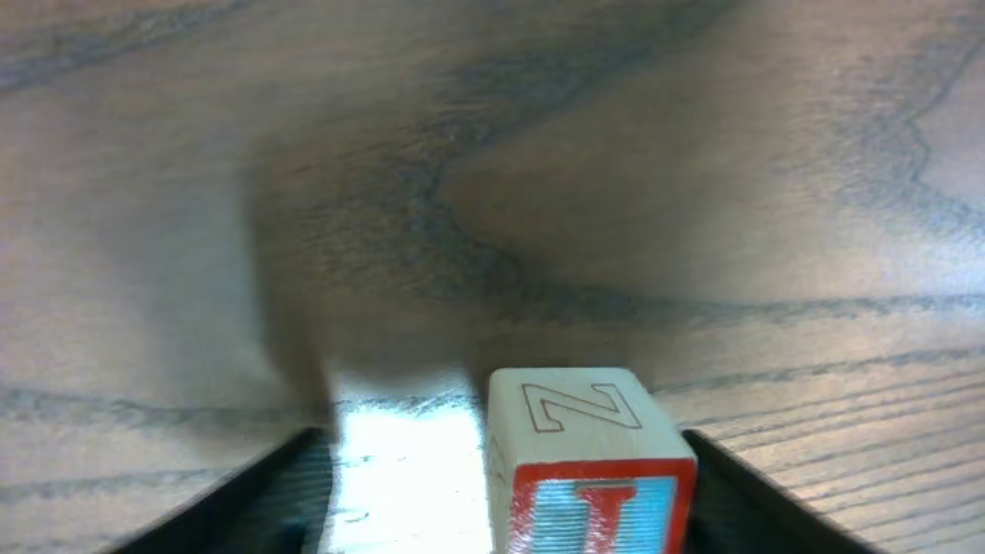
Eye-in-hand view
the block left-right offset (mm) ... 14 right
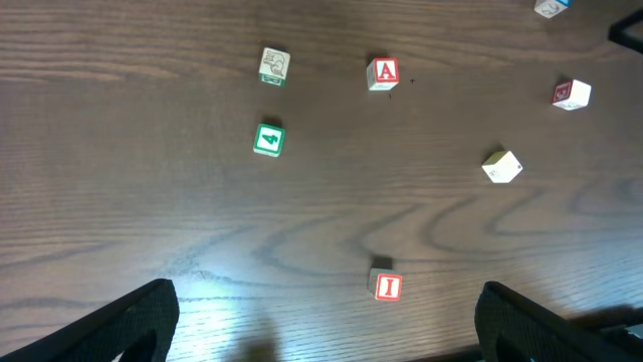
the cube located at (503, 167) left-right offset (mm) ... 231 right
